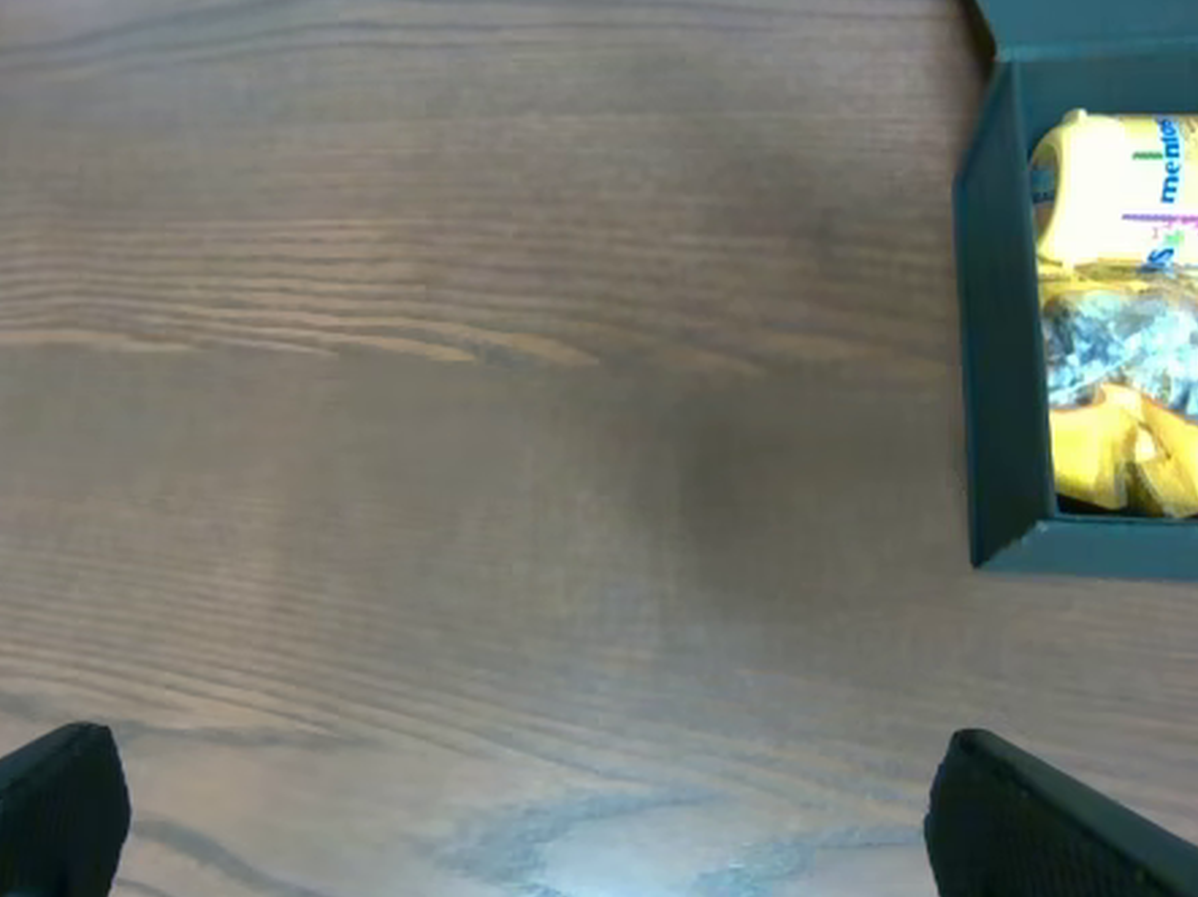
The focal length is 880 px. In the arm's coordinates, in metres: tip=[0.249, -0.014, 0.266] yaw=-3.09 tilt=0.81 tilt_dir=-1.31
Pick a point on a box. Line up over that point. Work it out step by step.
Box: pixel (1118, 44)
Going straight down, the gripper lands at: (660, 771)
Gap right in the image ≈ 0.182 m
Gap up in the image ≈ 0.251 m
Image right, in the arm's axes = (cos(yaw), sin(yaw)) = (cos(-3.09), sin(-3.09)) = (-0.999, -0.052)
Image up, in the arm's axes = (-sin(yaw), cos(yaw)) = (0.052, -0.999)
Move = gap right × image right + gap up × image up = 0.182 × (-0.999, -0.052) + 0.251 × (0.052, -0.999) = (-0.169, -0.260) m
Goal = tip + move = (0.249, -0.014) + (-0.169, -0.260) = (0.080, -0.274) m
Distance to move = √((-0.169)² + (-0.260)²) = 0.310 m
Lined up before moving (within 0.02 m)? 0.310 ≥ 0.02, so no
